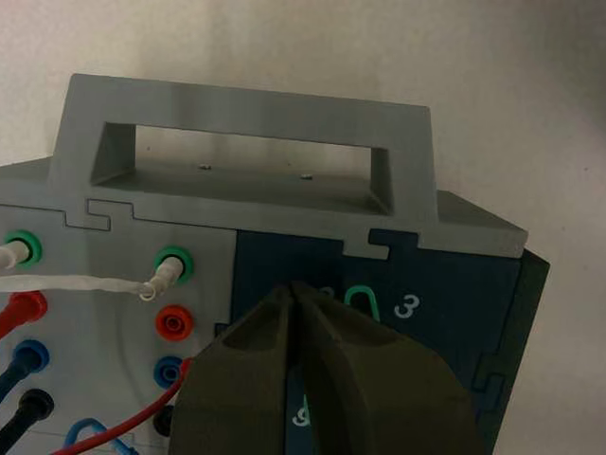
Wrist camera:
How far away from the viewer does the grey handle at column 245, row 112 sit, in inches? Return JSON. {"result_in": 5.2}
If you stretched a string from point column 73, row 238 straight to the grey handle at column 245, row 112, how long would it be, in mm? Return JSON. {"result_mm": 77}
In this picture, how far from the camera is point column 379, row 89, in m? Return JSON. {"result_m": 0.214}
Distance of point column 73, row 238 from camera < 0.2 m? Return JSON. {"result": true}
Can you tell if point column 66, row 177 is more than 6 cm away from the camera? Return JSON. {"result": true}
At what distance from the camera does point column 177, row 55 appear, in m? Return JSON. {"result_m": 0.206}
